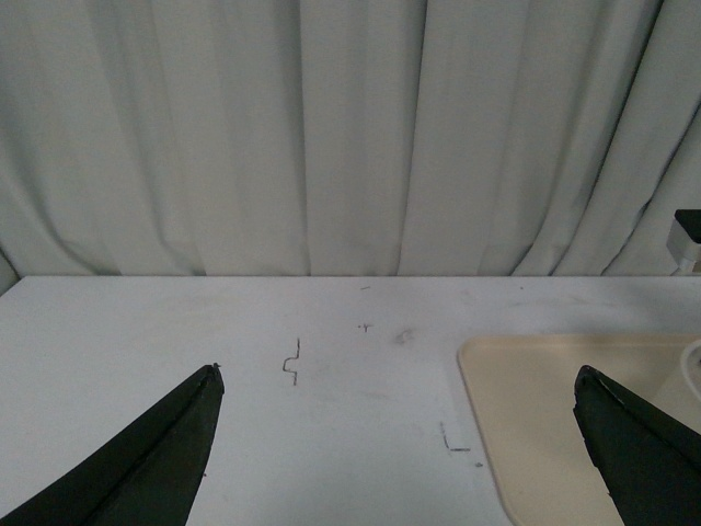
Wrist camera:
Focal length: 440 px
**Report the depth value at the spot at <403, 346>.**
0.485 metres.

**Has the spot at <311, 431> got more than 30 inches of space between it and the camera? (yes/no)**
no

